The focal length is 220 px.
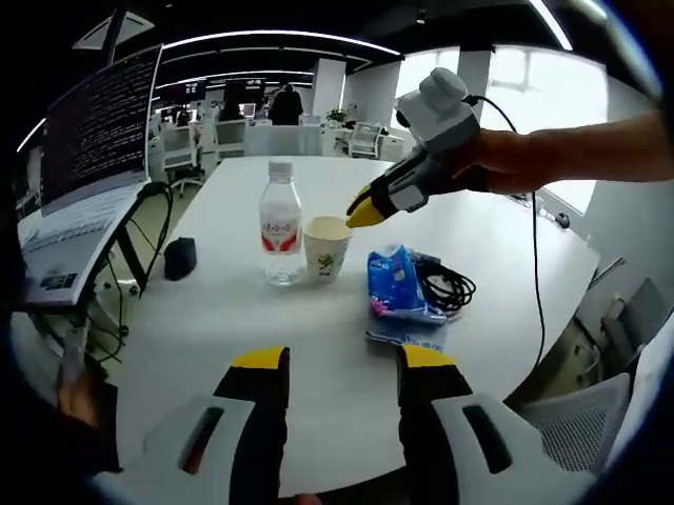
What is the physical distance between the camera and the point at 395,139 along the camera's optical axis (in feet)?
10.69

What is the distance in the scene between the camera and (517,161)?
14.9 cm

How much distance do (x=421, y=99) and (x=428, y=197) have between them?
9.5cm

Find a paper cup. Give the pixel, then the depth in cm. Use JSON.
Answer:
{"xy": [326, 247], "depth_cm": 29.0}

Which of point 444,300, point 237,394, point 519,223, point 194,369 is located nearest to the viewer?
point 237,394

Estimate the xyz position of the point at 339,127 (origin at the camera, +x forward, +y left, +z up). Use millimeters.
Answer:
(3326, 63, 2053)

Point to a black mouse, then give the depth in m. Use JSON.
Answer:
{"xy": [180, 257], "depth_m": 0.286}

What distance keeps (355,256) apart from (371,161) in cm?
90.3

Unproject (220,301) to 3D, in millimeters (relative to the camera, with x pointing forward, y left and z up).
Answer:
(267, 168, -70)

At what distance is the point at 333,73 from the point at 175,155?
4.75m

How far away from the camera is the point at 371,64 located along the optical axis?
435.0cm

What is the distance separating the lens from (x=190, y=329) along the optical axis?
0.22 meters

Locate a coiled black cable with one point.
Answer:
(448, 286)

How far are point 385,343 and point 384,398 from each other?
7.3 cm

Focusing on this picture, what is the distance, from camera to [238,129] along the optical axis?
2.03 meters

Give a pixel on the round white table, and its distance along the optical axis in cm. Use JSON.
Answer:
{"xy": [200, 347], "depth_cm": 20.4}

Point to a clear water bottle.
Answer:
[279,223]

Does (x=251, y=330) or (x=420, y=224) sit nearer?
(x=251, y=330)

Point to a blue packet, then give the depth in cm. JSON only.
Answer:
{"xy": [394, 288], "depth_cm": 30.7}

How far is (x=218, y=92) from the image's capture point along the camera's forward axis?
121.13 inches

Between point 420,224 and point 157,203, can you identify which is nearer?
point 420,224

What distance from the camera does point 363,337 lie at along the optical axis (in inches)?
10.18

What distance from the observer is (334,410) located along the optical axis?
177 mm
